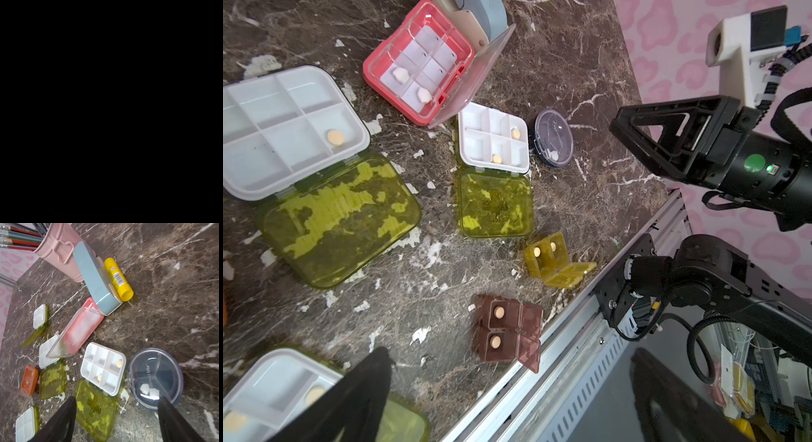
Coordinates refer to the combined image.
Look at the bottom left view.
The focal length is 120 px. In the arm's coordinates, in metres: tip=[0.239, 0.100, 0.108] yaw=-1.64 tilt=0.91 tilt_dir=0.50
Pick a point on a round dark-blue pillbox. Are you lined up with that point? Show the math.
Round dark-blue pillbox: at (155, 376)
Where the gripper would land if it went straight down: (152, 389)
Gap right in the image ≈ 0.006 m
Gap up in the image ≈ 0.014 m
Image right, in the arm's axes = (cos(yaw), sin(yaw)) = (cos(-1.64), sin(-1.64)) = (-0.069, -0.998)
Image up, in the arm's axes = (-sin(yaw), cos(yaw)) = (0.998, -0.069)
Move = gap right · image right + gap up · image up = 0.006 · (-0.069, -0.998) + 0.014 · (0.998, -0.069) = (0.014, -0.007) m
Goal = tip + move = (0.239, 0.100) + (0.014, -0.007) = (0.253, 0.093) m
Length of the move = √(0.014² + (-0.007)²) = 0.016 m
Lined up (within 0.02 m)? 0.016 < 0.02, so yes
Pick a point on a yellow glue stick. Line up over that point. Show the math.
Yellow glue stick: at (119, 279)
Where the gripper would land if it went straight down: (152, 389)
Gap right in the image ≈ -0.046 m
Gap up in the image ≈ 0.170 m
Image right, in the arm's axes = (cos(yaw), sin(yaw)) = (cos(-1.64), sin(-1.64)) = (-0.069, -0.998)
Image up, in the arm's axes = (-sin(yaw), cos(yaw)) = (0.998, -0.069)
Move = gap right · image right + gap up · image up = -0.046 · (-0.069, -0.998) + 0.170 · (0.998, -0.069) = (0.173, 0.034) m
Goal = tip + move = (0.239, 0.100) + (0.173, 0.034) = (0.412, 0.134) m
Length of the move = √(0.173² + 0.034²) = 0.176 m
Already lined up (within 0.02 m)? 0.176 ≥ 0.02, so no
